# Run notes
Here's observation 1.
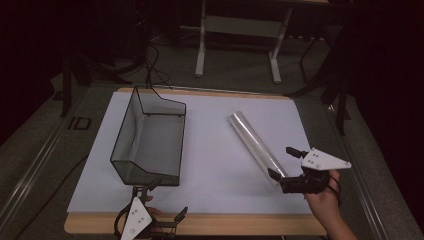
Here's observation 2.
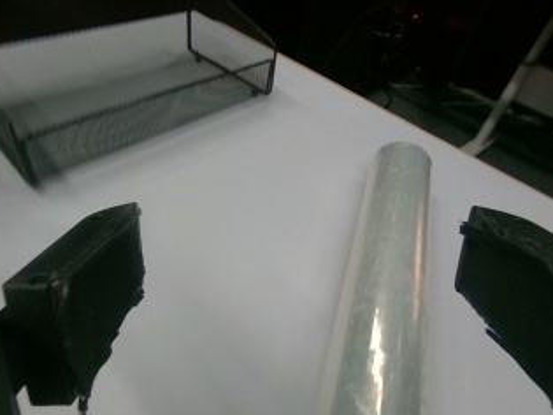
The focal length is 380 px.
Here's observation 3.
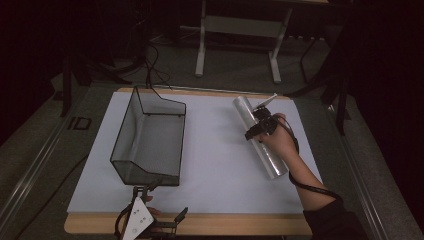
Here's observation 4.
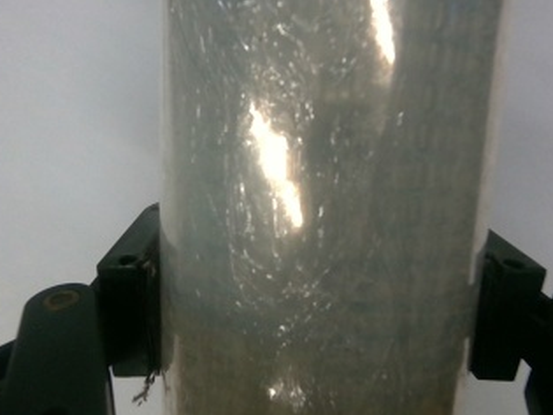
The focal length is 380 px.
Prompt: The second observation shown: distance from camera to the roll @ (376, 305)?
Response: 0.240 m from the camera.

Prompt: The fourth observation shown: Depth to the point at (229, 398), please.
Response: About 0.066 m.

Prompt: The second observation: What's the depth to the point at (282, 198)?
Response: Roughly 0.379 m from the viewpoint.

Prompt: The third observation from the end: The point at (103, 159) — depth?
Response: Somewhere near 0.378 m.

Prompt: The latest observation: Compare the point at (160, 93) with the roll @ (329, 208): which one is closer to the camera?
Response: The roll @ (329, 208) sits closer.

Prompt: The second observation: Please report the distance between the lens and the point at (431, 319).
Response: Maybe 0.305 m.

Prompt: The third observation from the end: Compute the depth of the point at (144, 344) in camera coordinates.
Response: Roughly 0.254 m from the viewpoint.

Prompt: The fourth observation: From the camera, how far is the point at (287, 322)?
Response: About 0.064 m.

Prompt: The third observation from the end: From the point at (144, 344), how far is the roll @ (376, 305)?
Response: My estimate is 0.155 m.

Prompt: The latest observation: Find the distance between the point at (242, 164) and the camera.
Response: Roughly 0.062 m from the viewpoint.

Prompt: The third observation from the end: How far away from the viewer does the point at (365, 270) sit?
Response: Around 0.267 m.

